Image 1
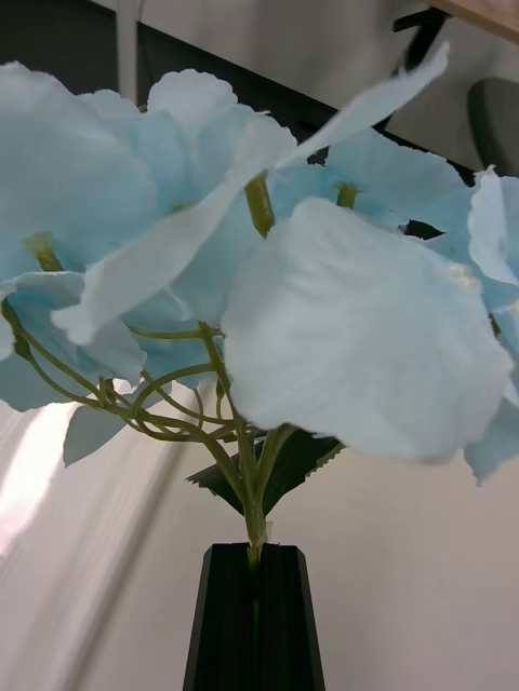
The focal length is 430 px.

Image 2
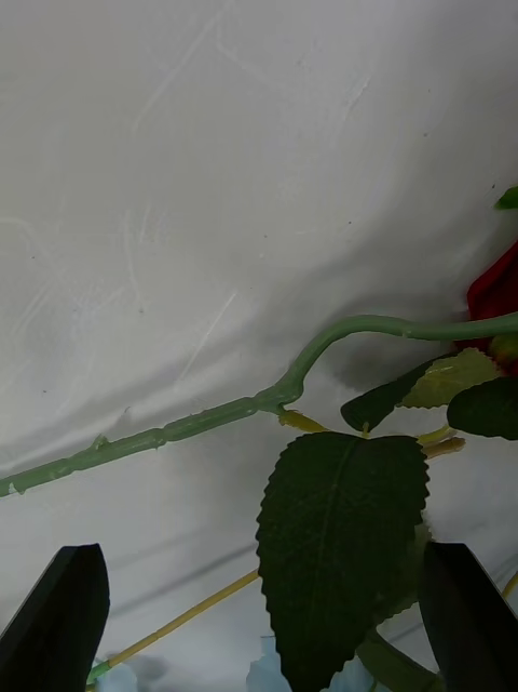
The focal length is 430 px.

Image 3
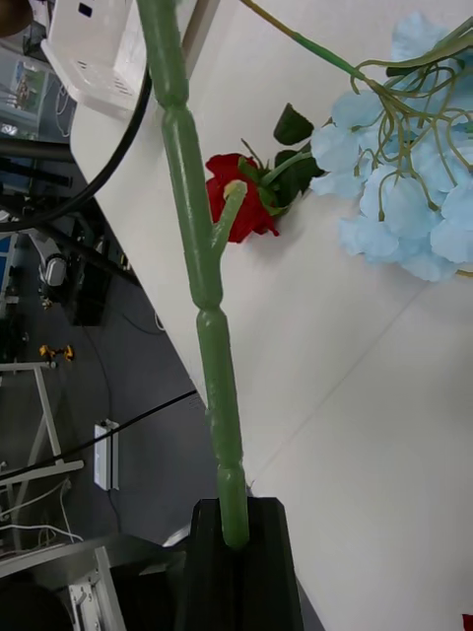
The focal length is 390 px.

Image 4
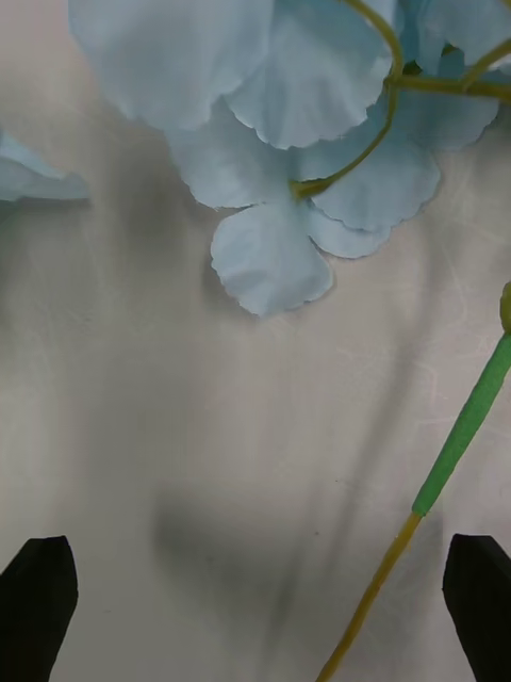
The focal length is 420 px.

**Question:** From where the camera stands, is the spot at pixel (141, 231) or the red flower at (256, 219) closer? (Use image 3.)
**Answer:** the red flower at (256, 219)

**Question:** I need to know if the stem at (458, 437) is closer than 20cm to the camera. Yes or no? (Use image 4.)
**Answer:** yes

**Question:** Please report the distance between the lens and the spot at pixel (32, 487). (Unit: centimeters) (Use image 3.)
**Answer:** about 337.4cm

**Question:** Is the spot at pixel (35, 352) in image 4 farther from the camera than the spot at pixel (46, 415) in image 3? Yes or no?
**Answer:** no

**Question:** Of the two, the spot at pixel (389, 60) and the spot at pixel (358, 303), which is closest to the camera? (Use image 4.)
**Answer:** the spot at pixel (389, 60)

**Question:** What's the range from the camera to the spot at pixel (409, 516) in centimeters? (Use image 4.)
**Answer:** about 11.4cm

